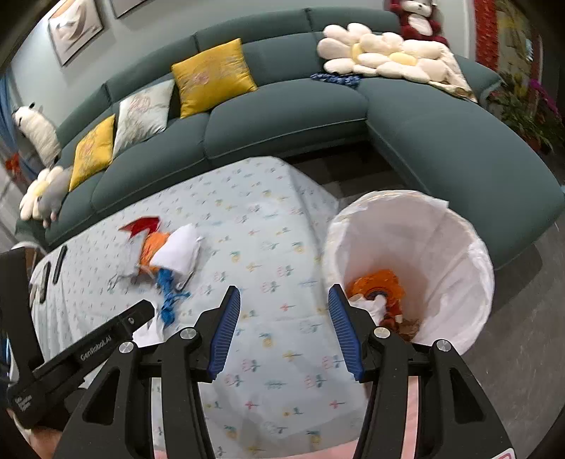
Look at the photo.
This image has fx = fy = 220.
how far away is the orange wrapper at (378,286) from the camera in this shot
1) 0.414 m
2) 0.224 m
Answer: 1) 0.414 m
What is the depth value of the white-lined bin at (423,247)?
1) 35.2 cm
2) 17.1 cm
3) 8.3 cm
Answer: 1) 35.2 cm
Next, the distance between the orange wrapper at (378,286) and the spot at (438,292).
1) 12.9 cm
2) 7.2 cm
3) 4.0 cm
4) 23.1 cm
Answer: 1) 12.9 cm
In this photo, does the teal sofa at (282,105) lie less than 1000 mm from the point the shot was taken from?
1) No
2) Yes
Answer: 2) Yes
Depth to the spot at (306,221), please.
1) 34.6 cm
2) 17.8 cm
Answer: 1) 34.6 cm
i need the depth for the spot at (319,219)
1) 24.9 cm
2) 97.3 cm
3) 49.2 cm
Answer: 3) 49.2 cm
